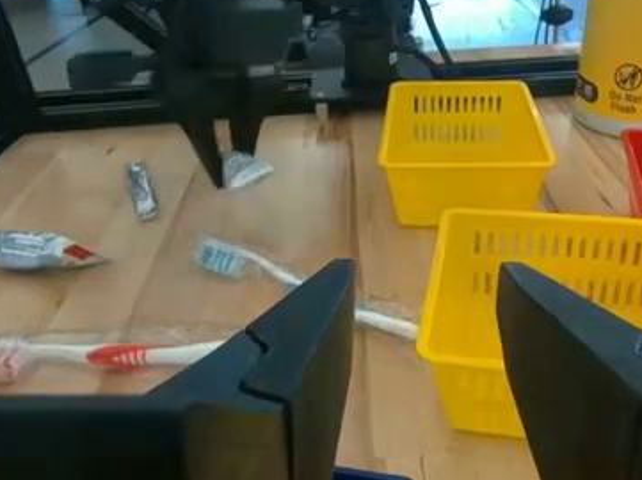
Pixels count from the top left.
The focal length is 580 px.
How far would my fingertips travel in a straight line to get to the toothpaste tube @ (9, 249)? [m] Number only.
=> 0.36
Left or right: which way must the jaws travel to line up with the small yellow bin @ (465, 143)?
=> right
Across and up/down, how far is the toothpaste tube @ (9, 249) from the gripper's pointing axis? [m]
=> left: 0.25 and down: 0.12
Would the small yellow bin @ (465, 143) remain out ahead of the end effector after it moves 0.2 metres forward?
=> yep
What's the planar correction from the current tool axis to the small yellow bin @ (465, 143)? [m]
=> right: 0.06 and down: 0.09
